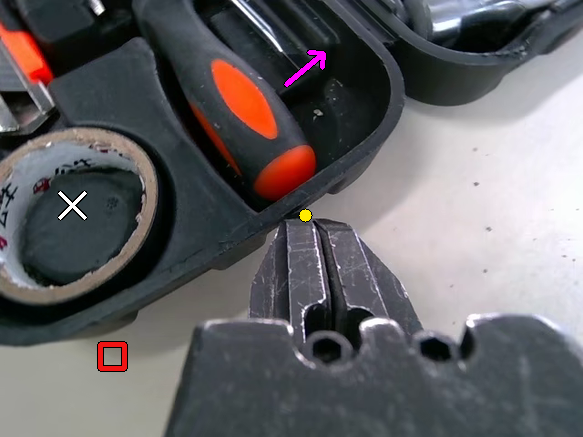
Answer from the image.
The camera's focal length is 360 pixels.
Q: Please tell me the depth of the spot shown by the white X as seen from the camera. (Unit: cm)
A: 11.3
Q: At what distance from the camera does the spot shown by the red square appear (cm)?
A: 11.8
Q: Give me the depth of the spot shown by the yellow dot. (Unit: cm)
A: 10.0
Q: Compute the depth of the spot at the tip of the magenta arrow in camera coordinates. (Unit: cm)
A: 13.4
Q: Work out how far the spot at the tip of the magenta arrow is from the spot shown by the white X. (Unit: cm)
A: 10.2
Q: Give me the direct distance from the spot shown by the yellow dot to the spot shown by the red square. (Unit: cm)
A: 8.0
